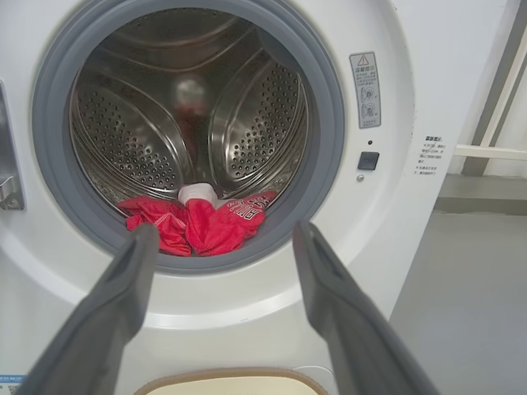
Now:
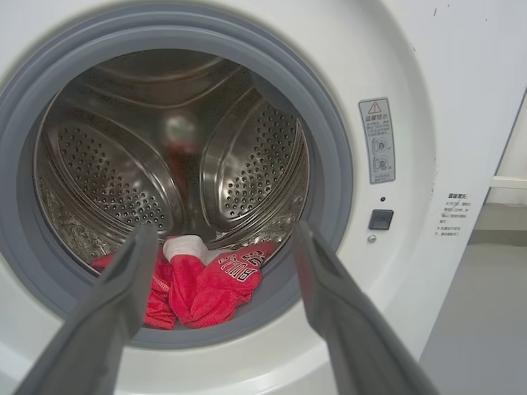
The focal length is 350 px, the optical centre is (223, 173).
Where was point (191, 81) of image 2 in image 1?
[201, 47]
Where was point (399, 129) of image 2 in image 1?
[383, 80]
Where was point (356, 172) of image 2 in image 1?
[347, 117]
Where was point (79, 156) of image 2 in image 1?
[98, 119]
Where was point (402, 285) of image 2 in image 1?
[386, 217]
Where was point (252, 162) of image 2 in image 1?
[256, 125]
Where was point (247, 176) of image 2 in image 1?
[252, 138]
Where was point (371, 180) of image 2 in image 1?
[360, 125]
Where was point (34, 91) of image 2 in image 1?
[78, 44]
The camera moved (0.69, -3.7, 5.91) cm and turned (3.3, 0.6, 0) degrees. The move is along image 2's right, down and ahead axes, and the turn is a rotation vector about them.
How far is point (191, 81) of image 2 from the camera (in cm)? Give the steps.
In image 1: (201, 47)
Lens distortion: small
With the camera's turn undone = (201, 47) rotated by (-3.3, -0.6, 0) degrees = (198, 69)
Parallax in y = 69 - 81 = -12 px
Pixels from centre = 69 - 173 = -104 px
Depth = (focal length · move down - pixels from centre · move ahead) / parallax = (350 · (-3.7) - (-104) · 5.91) / (-12) = (-1295 - (-614.64)) / (-12) = -680.36 / (-12) = 56.7 cm
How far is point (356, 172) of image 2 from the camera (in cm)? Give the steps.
In image 1: (347, 117)
Lens distortion: small
With the camera's turn undone = (347, 117) rotated by (-3.3, -0.6, 0) degrees = (342, 138)
Parallax in y = 138 - 172 = -34 px
Pixels from centre = 138 - 173 = -35 px
Depth = (focal length · move down - pixels from centre · move ahead) / parallax = (350 · (-3.7) - (-35) · 5.91) / (-34) = (-1295 - (-206.85)) / (-34) = -1088.15 / (-34) = 32.0 cm
